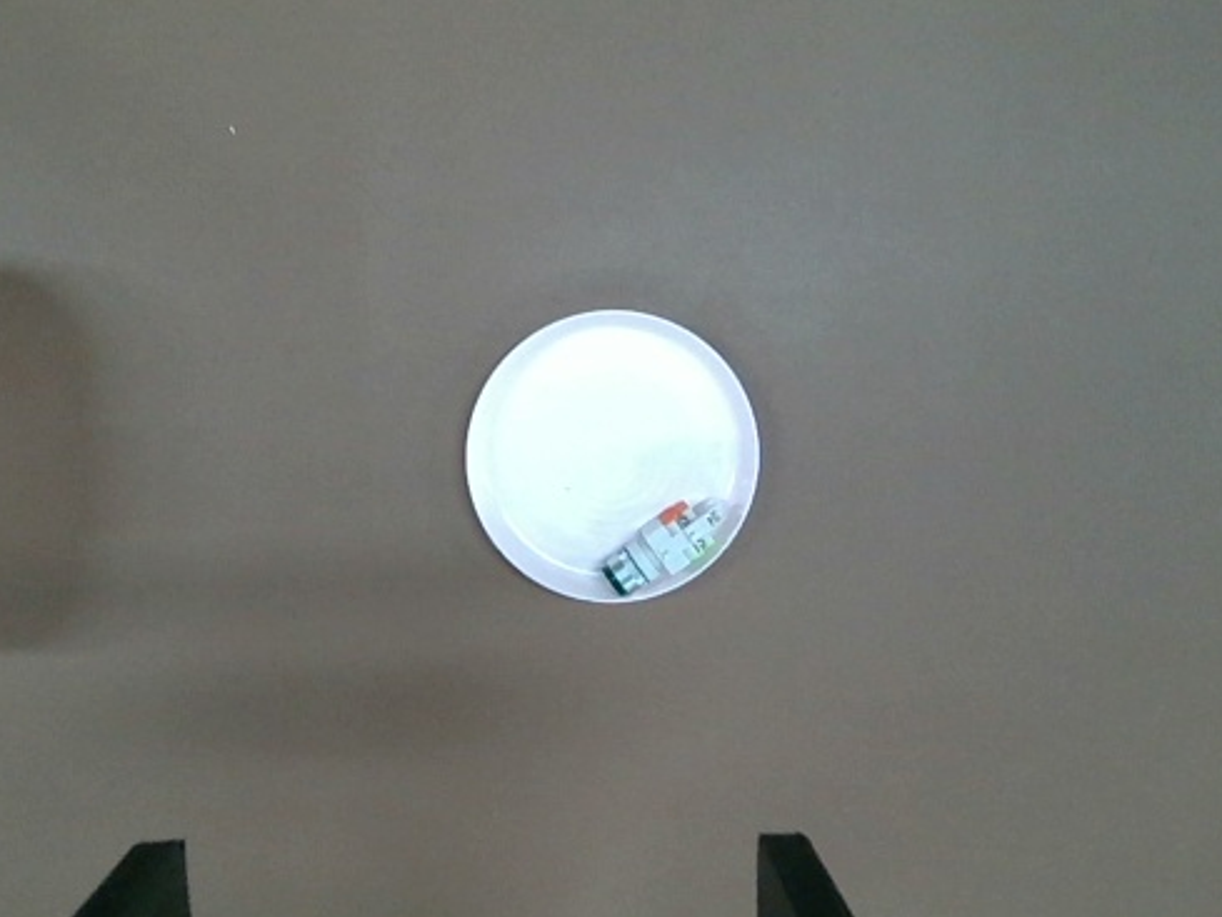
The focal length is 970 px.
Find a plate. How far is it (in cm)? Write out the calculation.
Location: (613, 418)
Opposite edges: (466, 456), (758, 456)
Apparent size = 758 − 466 = 292 px
Physical size ≈ 18.5 cm
Distance = focal length × physical size / apparent size = 970 × 18.5 / 292 = 61.5 cm
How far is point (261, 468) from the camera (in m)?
0.63
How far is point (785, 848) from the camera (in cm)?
14.6
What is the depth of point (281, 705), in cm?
64.8
